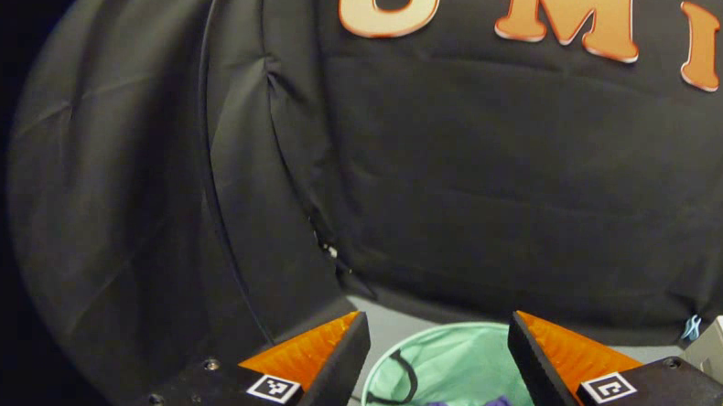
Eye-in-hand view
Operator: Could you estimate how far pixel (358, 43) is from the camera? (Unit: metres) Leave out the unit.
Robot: 0.663
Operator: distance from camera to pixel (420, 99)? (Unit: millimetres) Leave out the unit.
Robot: 650
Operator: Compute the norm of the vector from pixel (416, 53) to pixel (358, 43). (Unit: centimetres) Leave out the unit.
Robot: 17.0
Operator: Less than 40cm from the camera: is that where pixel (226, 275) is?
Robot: no
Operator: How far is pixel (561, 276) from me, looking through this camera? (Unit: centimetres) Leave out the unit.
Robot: 67.0
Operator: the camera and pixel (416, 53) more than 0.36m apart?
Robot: yes
